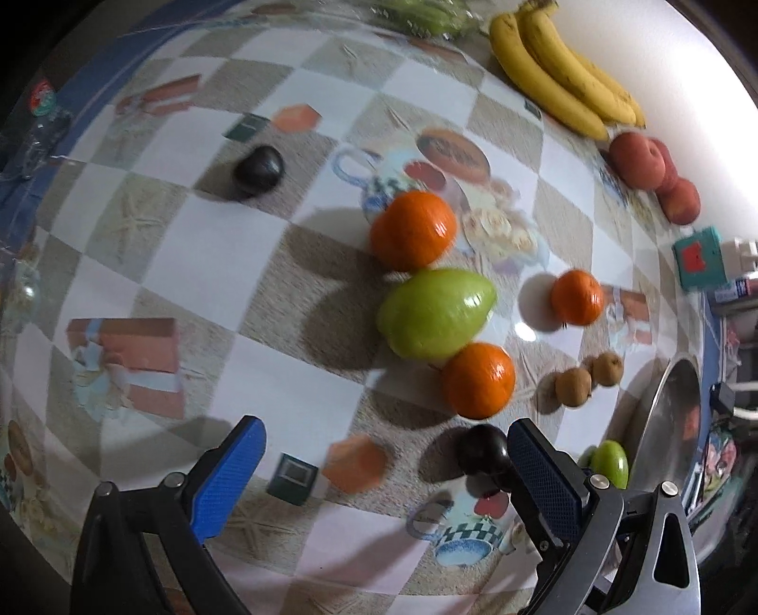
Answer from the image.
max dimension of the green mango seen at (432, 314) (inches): 2.3
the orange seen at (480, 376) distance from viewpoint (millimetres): 135
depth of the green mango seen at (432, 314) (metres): 0.126
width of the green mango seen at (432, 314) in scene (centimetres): 4.1
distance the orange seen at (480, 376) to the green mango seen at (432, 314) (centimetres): 3.9
